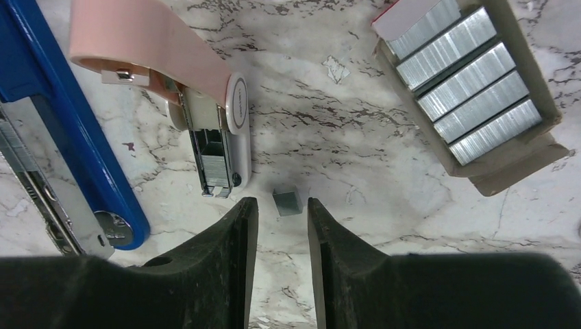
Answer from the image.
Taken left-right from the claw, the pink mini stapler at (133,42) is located 0.028 m left.
